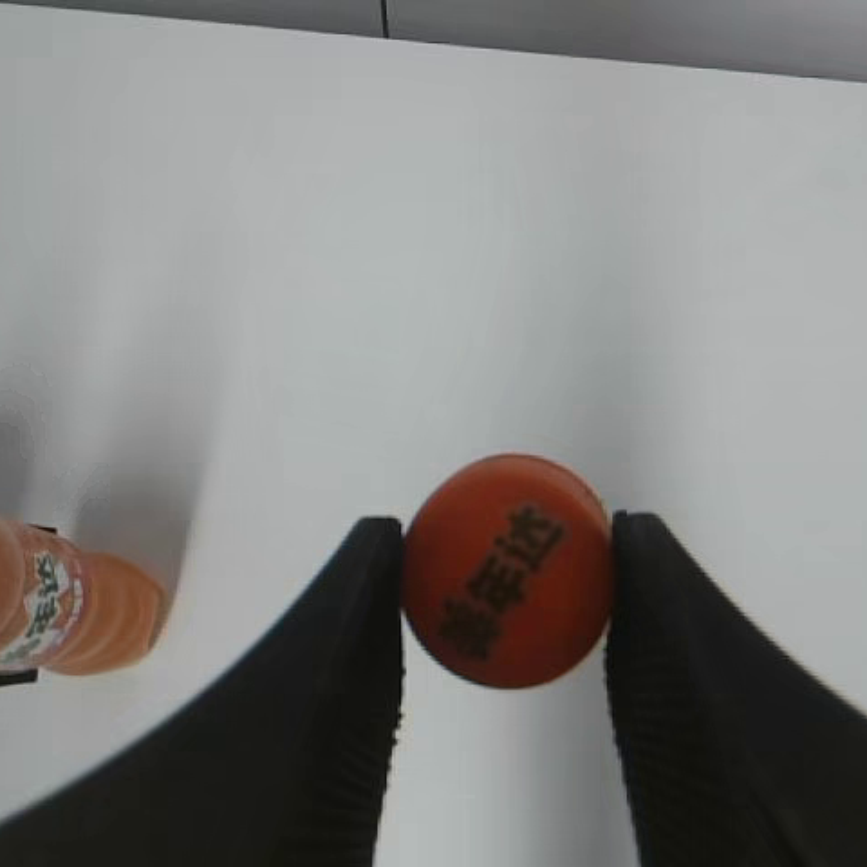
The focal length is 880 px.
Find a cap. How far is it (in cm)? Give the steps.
Pixel: (510, 569)
Edge pixels: (507, 454), (507, 689)
Size in the image = 689 − 454 = 235 px
Physical size ≈ 3.1 cm
Depth = focal length × physical size ÷ size in the image = 880 × 3.1 ÷ 235 = 11.6 cm
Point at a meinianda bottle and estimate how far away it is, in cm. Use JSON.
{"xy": [27, 605], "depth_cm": 30.6}
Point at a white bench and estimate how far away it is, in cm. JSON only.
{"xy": [481, 237], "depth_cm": 55.1}
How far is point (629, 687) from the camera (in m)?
0.10
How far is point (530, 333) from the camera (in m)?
0.53
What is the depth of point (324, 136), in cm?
56.4
